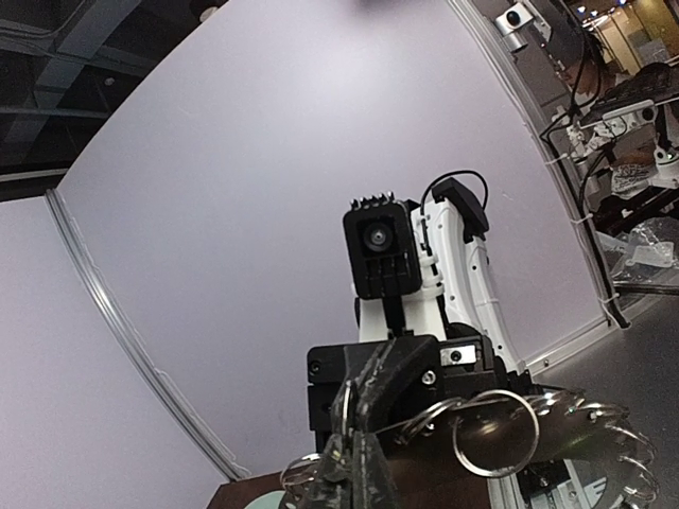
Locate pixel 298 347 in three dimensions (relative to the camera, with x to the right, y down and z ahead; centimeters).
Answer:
(-10.6, 17.0, 72.0)

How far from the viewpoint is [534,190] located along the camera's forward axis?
560 mm

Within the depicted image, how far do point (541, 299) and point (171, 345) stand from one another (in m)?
0.828

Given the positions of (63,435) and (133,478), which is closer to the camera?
(63,435)

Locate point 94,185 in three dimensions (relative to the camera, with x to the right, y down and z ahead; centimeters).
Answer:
(-62.7, -19.7, 71.0)

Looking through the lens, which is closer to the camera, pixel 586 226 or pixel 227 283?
pixel 586 226

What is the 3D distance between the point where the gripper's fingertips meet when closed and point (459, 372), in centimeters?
9.5

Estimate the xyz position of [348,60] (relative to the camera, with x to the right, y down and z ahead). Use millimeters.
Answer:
(-3, -358, 557)

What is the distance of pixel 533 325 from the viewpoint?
0.620m

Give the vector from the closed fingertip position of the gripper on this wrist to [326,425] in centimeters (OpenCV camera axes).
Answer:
(-1.4, 3.3, 8.4)

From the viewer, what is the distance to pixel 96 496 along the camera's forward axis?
50.6cm

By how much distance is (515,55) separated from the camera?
0.485 meters

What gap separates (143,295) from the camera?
0.762 metres

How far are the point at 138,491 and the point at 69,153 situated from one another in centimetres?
294.7

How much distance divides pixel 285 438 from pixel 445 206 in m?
0.689

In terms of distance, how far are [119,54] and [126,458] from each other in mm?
2749

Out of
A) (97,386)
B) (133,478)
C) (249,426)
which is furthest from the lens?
(249,426)

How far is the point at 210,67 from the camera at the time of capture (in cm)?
59.5

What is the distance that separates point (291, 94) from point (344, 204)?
0.734ft

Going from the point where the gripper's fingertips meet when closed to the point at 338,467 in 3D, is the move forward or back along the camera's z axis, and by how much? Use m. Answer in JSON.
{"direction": "back", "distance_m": 0.020}

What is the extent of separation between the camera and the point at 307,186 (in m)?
0.629

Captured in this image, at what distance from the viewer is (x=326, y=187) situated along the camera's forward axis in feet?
2.045

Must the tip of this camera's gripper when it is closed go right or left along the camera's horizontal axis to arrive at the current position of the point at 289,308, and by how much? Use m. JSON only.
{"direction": "left", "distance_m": 0.122}

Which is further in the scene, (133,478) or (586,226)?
(133,478)

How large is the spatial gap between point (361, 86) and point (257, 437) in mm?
827

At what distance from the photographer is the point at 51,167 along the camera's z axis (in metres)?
2.074

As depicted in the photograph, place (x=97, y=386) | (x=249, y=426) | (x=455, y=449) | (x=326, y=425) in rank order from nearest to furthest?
(x=455, y=449) → (x=326, y=425) → (x=97, y=386) → (x=249, y=426)
